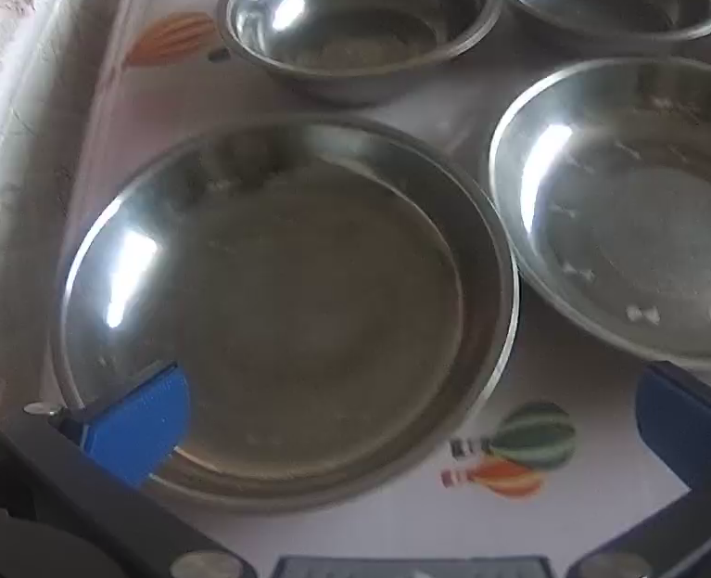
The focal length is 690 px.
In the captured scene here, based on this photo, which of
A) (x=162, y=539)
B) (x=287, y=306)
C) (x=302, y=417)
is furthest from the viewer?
(x=287, y=306)

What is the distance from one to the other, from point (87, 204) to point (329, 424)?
205mm

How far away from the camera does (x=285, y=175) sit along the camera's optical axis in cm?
33.1

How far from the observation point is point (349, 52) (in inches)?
16.35

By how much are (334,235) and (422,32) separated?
170 mm

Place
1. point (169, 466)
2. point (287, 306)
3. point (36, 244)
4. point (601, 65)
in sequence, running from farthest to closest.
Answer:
point (36, 244) → point (601, 65) → point (287, 306) → point (169, 466)

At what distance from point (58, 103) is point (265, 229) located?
0.335m

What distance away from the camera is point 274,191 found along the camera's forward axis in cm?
33.3

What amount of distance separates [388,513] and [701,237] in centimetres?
20.3

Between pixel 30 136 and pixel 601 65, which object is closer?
pixel 601 65

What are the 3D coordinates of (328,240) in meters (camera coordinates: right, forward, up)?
(-0.013, 0.328, 0.023)

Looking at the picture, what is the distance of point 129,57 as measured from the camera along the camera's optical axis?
1.466 feet

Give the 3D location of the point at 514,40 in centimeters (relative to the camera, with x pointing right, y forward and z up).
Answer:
(10.1, 41.3, 15.8)

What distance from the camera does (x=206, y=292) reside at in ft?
1.042

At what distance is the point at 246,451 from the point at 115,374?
67 mm

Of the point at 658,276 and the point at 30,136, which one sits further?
the point at 30,136

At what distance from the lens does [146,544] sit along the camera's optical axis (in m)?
0.068

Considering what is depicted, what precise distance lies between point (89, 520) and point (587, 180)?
1.045 ft

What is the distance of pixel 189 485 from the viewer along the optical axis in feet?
0.783

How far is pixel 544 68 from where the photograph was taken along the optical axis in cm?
39.6

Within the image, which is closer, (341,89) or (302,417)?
(302,417)

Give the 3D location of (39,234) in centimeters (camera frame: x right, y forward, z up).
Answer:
(-24.4, 49.2, 3.6)

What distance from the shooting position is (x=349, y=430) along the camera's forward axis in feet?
0.899
